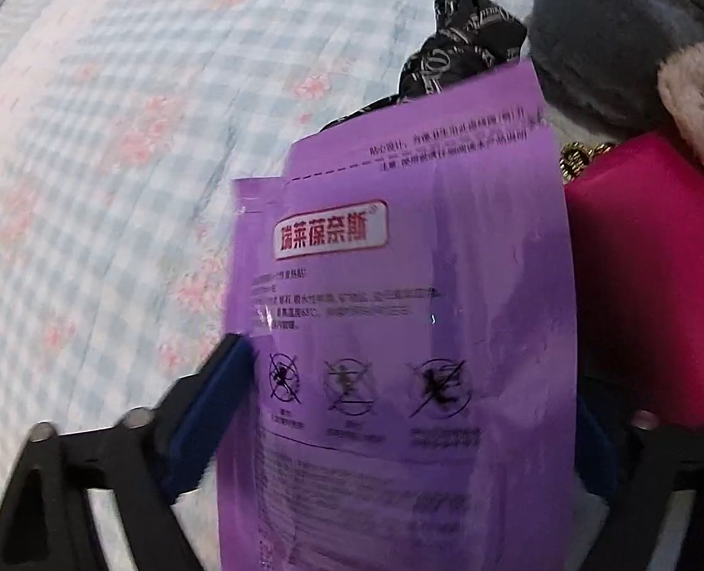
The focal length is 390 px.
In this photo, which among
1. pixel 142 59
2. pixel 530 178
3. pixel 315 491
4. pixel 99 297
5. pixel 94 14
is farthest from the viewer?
pixel 94 14

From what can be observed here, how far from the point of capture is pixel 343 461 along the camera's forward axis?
0.080m

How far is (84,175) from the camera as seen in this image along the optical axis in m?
0.150

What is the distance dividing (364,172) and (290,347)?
0.044m

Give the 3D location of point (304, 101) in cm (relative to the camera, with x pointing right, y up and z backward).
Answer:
(-2.0, 7.0, -13.6)

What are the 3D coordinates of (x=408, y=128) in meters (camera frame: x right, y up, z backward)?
(0.012, 0.034, -0.079)

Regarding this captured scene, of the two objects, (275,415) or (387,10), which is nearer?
(275,415)

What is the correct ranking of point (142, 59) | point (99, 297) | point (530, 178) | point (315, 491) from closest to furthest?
point (530, 178) → point (315, 491) → point (99, 297) → point (142, 59)

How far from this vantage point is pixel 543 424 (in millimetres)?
61

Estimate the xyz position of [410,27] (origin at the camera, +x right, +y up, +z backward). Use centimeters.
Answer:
(2.3, 10.8, -13.6)

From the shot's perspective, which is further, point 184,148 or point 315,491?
point 184,148

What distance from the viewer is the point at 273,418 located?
0.311 feet

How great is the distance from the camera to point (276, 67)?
0.143 m

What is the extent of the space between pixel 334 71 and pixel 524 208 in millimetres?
108

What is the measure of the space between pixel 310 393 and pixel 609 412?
6.5 cm

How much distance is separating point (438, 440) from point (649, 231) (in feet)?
0.212

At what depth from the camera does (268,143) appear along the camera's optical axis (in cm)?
13.4

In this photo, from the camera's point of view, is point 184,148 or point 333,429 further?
point 184,148

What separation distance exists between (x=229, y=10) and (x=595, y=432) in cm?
22.8

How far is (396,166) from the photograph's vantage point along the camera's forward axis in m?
0.078

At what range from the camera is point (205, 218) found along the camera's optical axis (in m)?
0.132

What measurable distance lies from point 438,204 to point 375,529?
0.072 m

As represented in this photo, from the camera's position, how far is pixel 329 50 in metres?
0.140
